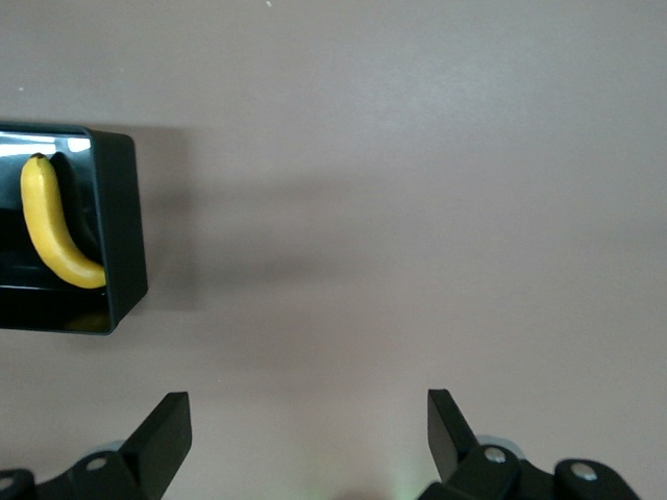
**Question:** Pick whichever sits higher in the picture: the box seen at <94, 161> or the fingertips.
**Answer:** The box seen at <94, 161> is higher in the picture.

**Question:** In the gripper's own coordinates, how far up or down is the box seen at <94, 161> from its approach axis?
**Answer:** Go 12.4 cm up.

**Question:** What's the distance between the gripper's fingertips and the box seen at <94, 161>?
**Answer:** 39.0 cm, roughly.

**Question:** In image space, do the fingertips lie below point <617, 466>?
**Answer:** No.

